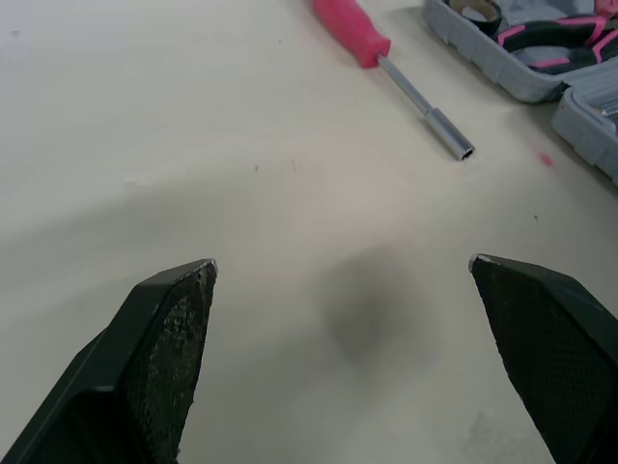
[request] Estimate the extra distance from the camera to pixel <557, 97> compared with pixel <366, 242>. No need to be exact. Answer in a sentence.
[reply] The camera's distance to pixel <557, 97> is greater than its distance to pixel <366, 242> by 0.07 meters.
[request] does pixel <510, 337> exceed 0.05 meters in distance from the camera
[reply] Yes.
[request] Which one's nearer, pixel <575, 150> or pixel <181, 368>? Answer in a sentence.
[reply] Of pixel <575, 150> and pixel <181, 368>, the shallower in depth is pixel <181, 368>.
[request] Could you estimate how far pixel <358, 297> is from the camera? No need to be exact. Answer in a sentence.
[reply] The camera is separated from pixel <358, 297> by 0.14 meters.
[request] How far is pixel <557, 97> to pixel <366, 242>? No need to be exact. Answer in a sentence.
[reply] The segment joining pixel <557, 97> and pixel <366, 242> has a length of 0.16 meters.
[request] So how far away from us is pixel <499, 72> in this picture? No need to be exact. Answer in a sentence.
[reply] Relative to the camera, pixel <499, 72> sits at a depth of 0.22 meters.
